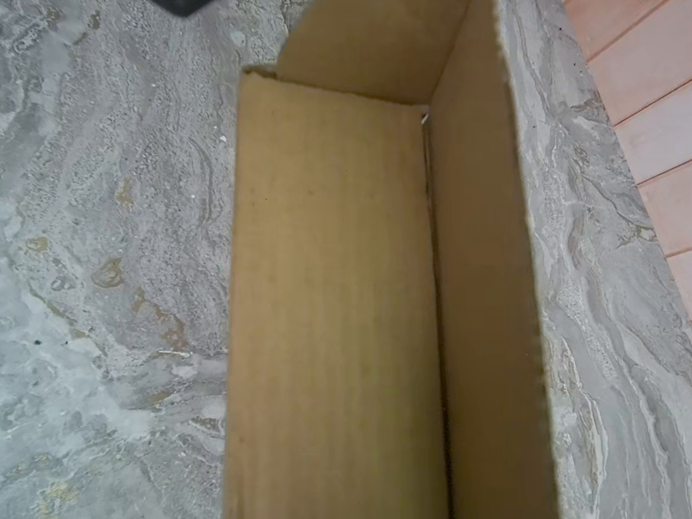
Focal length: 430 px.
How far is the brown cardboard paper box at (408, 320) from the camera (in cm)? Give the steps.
Physical size ≈ 6.0 cm
Edges: (230, 321), (537, 320)
Size in the image = √((537 - 230)² + (321 - 320)²) = 307 px
Depth = focal length · physical size / size in the image = 430 · 6.0 / 307 = 8.4 cm
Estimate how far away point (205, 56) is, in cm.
26.7
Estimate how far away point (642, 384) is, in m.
0.390
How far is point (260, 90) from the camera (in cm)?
10.3
